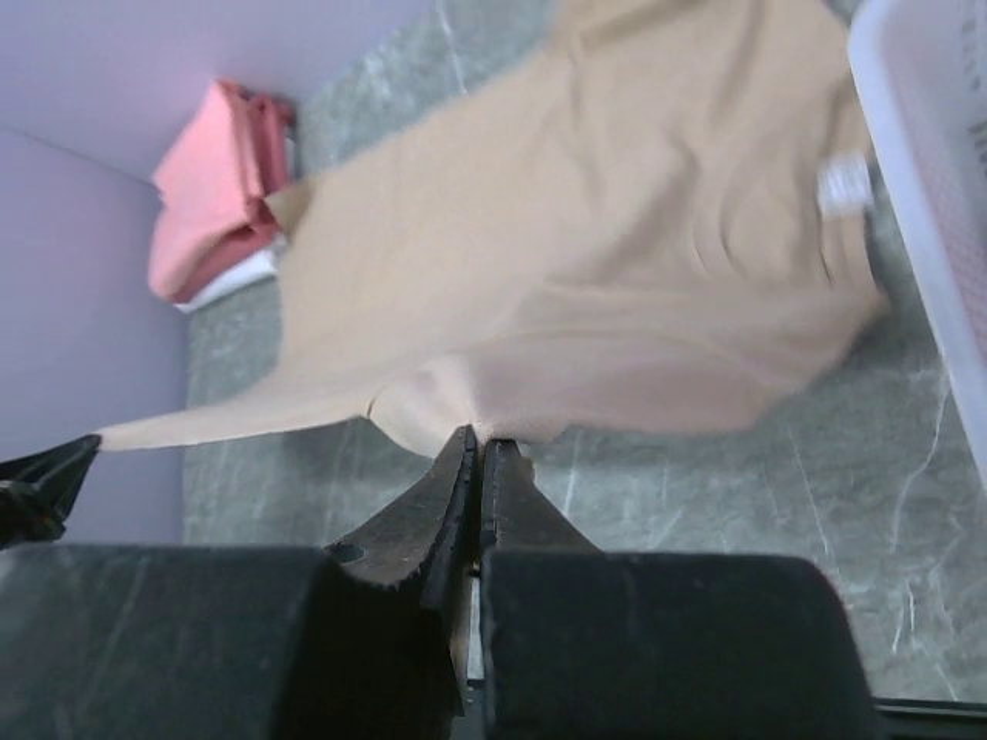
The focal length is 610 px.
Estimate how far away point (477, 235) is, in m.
0.579
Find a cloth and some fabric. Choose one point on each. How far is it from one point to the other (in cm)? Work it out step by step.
Cloth: pixel (227, 161), depth ≈ 74.7 cm
Fabric: pixel (597, 245), depth ≈ 48.2 cm
Offset in the image plane ≈ 44.9 cm
Depth offset = 74.7 - 48.2 = 26.5 cm
Straight-line distance = sqrt(offset in the image plane^2 + depth offset^2) = sqrt(44.9^2 + 26.5^2) = 52.1 cm
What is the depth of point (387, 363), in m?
0.605
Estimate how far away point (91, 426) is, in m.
0.821
